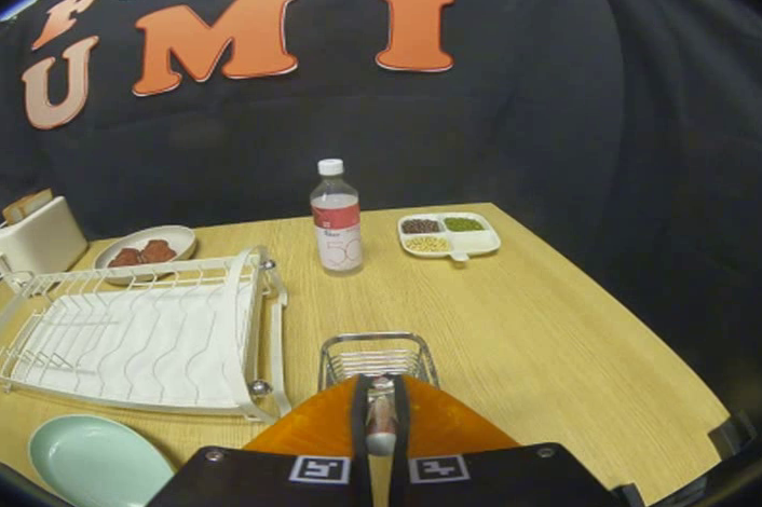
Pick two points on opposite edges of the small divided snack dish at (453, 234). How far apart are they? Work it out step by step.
Actual size ≈ 17.0 cm
Edges: (399, 237), (499, 237)
Apparent size = 499 - 399 = 100 px
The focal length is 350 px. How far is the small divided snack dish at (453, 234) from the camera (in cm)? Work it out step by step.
Distance = focal length · actual size / apparent size = 350 · 17.0 / 100 = 59.5 cm
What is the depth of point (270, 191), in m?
0.701
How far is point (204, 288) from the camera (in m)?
0.456
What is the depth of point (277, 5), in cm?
47.1
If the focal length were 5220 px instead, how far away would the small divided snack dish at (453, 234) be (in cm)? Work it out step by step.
Distance = focal length · actual size / apparent size = 5220 · 17.0 / 100 = 887.4 cm
